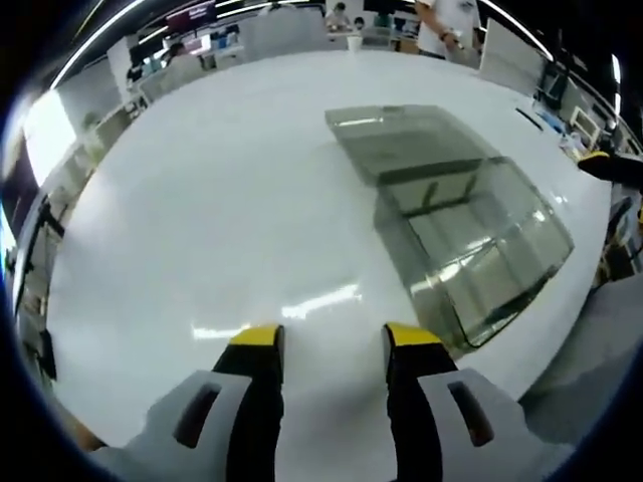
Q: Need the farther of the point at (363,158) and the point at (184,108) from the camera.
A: point at (184,108)
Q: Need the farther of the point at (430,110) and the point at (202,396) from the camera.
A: point at (430,110)
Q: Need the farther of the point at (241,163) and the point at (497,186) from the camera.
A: point at (241,163)
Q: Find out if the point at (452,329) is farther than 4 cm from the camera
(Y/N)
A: Y
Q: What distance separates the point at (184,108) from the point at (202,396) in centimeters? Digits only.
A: 62.7
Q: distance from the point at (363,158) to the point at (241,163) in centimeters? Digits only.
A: 14.4
